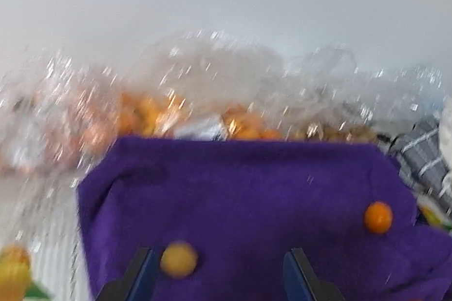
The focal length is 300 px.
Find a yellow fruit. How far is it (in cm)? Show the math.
Position in the image: (179, 260)
Edges: (172, 277), (186, 243)
Size in the image = √((186 - 172)² + (277 - 243)²) = 37 px
Real size ≈ 2.9 cm
Distance = focal length × real size / size in the image = 300 × 2.9 / 37 = 23.5 cm
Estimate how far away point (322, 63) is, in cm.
33.5
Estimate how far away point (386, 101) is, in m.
0.337
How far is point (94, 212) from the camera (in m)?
0.241
